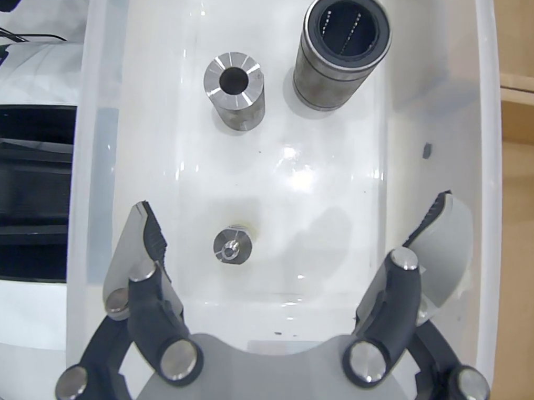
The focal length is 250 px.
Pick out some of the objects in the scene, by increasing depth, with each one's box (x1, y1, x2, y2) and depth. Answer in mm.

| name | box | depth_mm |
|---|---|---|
| silver metal cylinder | [213, 225, 252, 265] | 154 |
| silver metal cylinder | [204, 52, 265, 131] | 163 |

